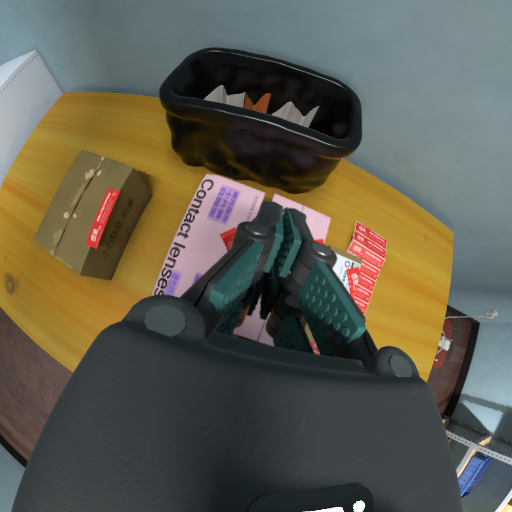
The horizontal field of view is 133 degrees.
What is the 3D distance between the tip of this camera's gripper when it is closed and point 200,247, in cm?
17.4

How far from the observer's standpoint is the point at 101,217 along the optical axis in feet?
0.829

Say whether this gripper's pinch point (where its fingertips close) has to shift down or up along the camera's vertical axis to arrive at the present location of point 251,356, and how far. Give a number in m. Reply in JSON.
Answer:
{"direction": "down", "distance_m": 0.021}

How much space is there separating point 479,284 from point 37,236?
1.559 meters

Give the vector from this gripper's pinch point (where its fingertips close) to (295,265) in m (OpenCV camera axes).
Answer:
(0.008, 0.006, -0.037)

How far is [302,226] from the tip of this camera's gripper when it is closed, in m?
0.030

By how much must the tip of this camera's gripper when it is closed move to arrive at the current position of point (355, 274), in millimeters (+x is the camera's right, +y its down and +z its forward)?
(134, 28, 167)

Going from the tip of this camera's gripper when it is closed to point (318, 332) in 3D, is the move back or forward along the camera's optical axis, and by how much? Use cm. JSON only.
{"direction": "back", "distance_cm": 5.8}

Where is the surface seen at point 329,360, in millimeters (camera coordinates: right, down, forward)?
(17, 24, 45)

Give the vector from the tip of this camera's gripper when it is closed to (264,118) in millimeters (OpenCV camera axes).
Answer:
(2, -168, 107)

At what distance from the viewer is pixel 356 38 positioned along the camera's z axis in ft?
0.627

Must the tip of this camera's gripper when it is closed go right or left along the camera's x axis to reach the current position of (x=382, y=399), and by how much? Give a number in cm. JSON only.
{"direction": "right", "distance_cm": 1.6}

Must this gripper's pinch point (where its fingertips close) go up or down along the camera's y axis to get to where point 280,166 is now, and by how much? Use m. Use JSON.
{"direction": "up", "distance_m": 0.142}

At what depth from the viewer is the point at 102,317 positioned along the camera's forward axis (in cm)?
32.3

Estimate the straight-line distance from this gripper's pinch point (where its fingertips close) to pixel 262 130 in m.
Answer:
0.199

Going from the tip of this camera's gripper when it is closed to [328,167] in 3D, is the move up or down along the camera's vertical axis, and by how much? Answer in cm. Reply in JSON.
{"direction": "up", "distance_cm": 13.3}

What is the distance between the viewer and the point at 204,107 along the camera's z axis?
0.757 feet

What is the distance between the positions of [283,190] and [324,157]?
135 mm

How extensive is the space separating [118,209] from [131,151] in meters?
0.190

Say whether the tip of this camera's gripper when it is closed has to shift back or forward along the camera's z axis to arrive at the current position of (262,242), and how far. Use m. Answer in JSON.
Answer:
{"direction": "back", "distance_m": 0.048}
